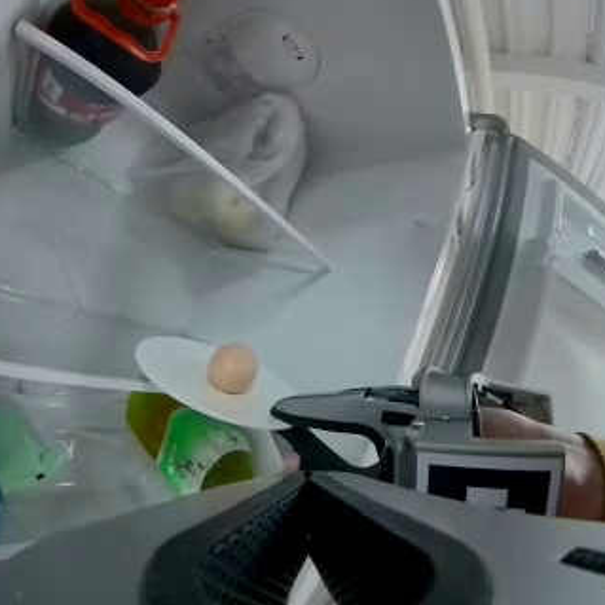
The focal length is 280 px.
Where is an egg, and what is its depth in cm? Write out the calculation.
Position in the image: (234, 365)
Edge pixels: (207, 368), (256, 368)
Apparent size = 256 - 207 = 49 px
Real size ≈ 4.1 cm
Depth = focal length * real size / apparent size = 280 * 4.1 / 49 = 23.4 cm
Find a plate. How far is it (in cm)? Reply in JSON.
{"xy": [171, 363], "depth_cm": 21.9}
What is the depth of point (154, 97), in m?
0.343
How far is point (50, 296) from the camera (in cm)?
33.6
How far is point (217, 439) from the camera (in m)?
0.336
